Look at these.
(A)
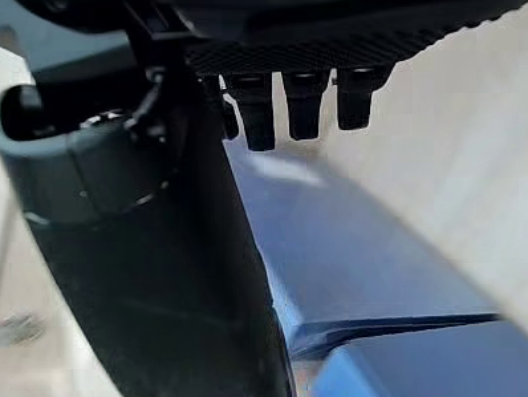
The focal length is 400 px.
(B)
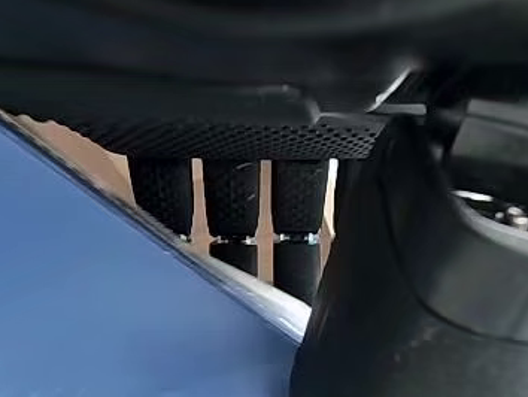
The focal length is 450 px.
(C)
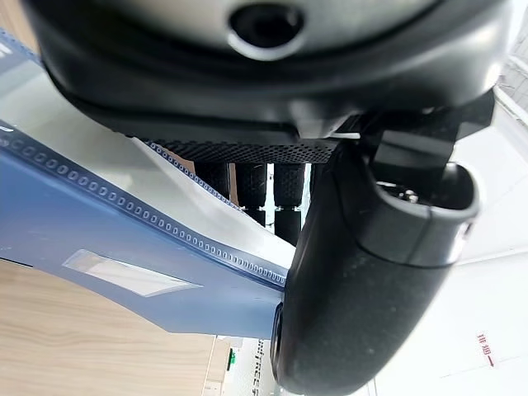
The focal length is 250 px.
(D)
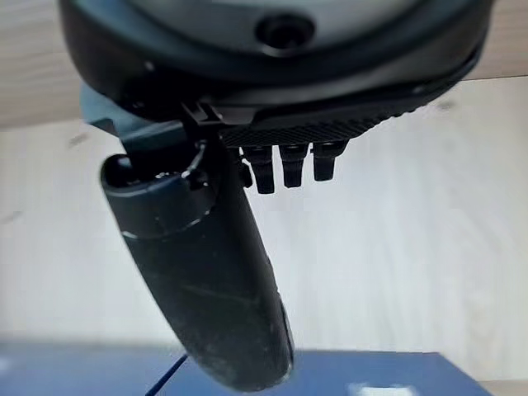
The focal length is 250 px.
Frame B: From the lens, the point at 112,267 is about 8.5 cm away.
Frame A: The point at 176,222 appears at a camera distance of 6.3 cm.
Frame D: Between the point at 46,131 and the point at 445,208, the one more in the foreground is the point at 445,208.
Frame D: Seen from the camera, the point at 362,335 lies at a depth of 29.6 cm.
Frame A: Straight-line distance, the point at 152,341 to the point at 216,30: 5.5 cm.
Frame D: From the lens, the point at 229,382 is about 9.7 cm away.
